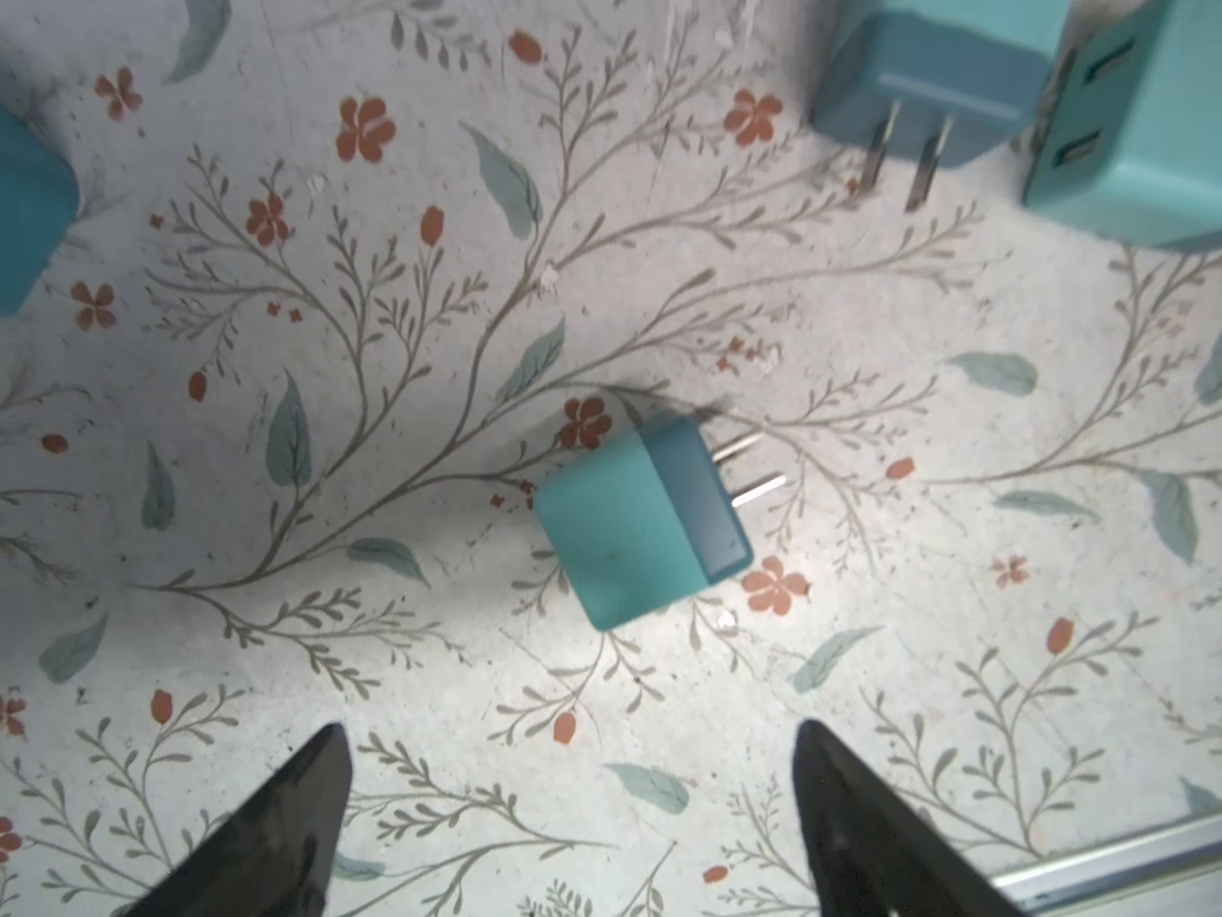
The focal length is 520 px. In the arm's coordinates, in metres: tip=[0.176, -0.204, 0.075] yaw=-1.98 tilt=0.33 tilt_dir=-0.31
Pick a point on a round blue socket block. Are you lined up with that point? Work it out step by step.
Round blue socket block: pixel (638, 517)
Where the gripper would land: (572, 604)
Error right in the picture ≈ 0.016 m
Error up in the picture ≈ 0.033 m
Picture right, in the arm's axes = (cos(yaw), sin(yaw)) = (cos(-1.98), sin(-1.98)) = (-0.398, -0.917)
Picture up, in the arm's axes = (-sin(yaw), cos(yaw)) = (0.917, -0.398)
Move = error right · picture right + error up · picture up = 0.016 · (-0.398, -0.917) + 0.033 · (0.917, -0.398) = (0.024, -0.028) m
Goal = tip + move = (0.176, -0.204) + (0.024, -0.028) = (0.200, -0.232) m
Length of the move = √(0.024² + (-0.028)²) = 0.037 m
Lined up (within 0.02 m)? 0.037 ≥ 0.02, so no
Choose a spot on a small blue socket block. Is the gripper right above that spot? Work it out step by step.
Small blue socket block: pixel (1172, 150)
Where the gripper would land: (572, 604)
Error right in the picture ≈ 0.133 m
Error up in the picture ≈ 0.111 m
Picture right, in the arm's axes = (cos(yaw), sin(yaw)) = (cos(-1.98), sin(-1.98)) = (-0.398, -0.917)
Picture up, in the arm's axes = (-sin(yaw), cos(yaw)) = (0.917, -0.398)
Move = error right · picture right + error up · picture up = 0.133 · (-0.398, -0.917) + 0.111 · (0.917, -0.398) = (0.049, -0.166) m
Goal = tip + move = (0.176, -0.204) + (0.049, -0.166) = (0.225, -0.370) m
Length of the move = √(0.049² + (-0.166)²) = 0.173 m
Lined up (within 0.02 m)? 0.173 ≥ 0.02, so no
